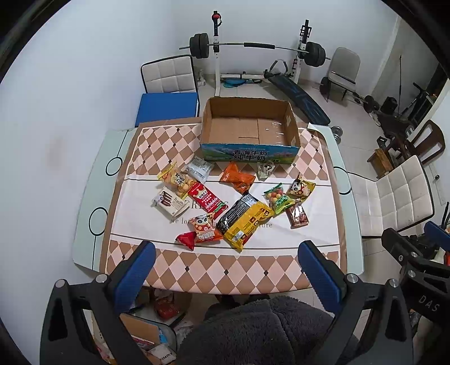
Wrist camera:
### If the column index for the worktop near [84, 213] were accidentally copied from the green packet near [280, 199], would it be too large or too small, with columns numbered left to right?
too large

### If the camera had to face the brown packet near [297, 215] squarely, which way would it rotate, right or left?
right

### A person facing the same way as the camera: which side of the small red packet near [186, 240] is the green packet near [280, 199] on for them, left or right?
right

